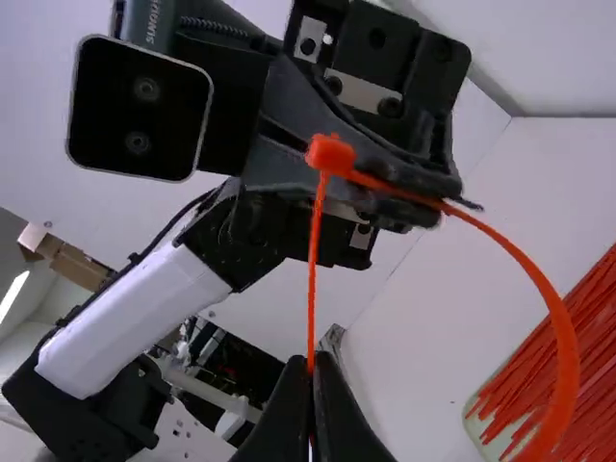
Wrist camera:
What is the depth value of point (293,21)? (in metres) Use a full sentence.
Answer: In camera coordinates, point (293,21) has a depth of 0.139 m.
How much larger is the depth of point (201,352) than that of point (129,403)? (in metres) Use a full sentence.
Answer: Along the optical axis, point (201,352) is offset behind point (129,403) by 1.506 m.
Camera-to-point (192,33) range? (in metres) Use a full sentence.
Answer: From where the picture was taken, point (192,33) is about 0.187 m away.
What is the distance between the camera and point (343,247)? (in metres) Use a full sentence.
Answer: The camera sees point (343,247) at a depth of 0.168 m.
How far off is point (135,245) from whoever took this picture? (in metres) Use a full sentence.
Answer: The estimated depth of point (135,245) from the camera is 0.806 m.
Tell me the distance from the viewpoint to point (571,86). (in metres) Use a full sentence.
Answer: Point (571,86) has a depth from the camera of 0.624 m.
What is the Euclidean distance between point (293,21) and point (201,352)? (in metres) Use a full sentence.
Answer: The distance separating point (293,21) and point (201,352) is roughly 1.903 m.
